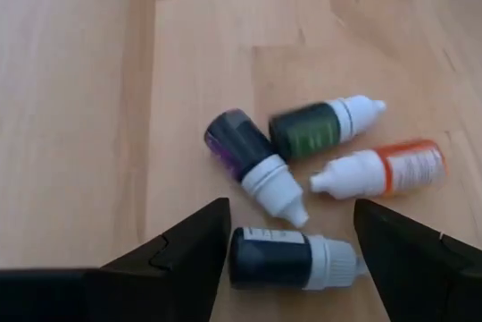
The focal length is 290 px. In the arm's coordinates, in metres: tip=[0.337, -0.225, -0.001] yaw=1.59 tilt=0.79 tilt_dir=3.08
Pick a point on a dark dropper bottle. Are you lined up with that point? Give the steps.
Dark dropper bottle: pixel (291, 260)
Going straight down, the gripper lands at: (294, 214)
Offset right in the image: about -0.003 m
Offset up in the image: about -0.018 m
Image right, in the arm's axes = (cos(yaw), sin(yaw)) = (cos(1.59), sin(1.59)) = (-0.019, 1.000)
Image up, in the arm's axes = (-sin(yaw), cos(yaw)) = (-1.000, -0.019)
Move = offset right * image right + offset up * image up = -0.003 * (-0.019, 1.000) + (-0.018) * (-1.000, -0.019) = (0.018, -0.003) m
Goal = tip + move = (0.337, -0.225) + (0.018, -0.003) = (0.355, -0.228) m
Distance to move = sqrt(0.018^2 + (-0.003)^2) = 0.018 m
Lined up (within 0.02 m)? 0.018 < 0.02, so yes
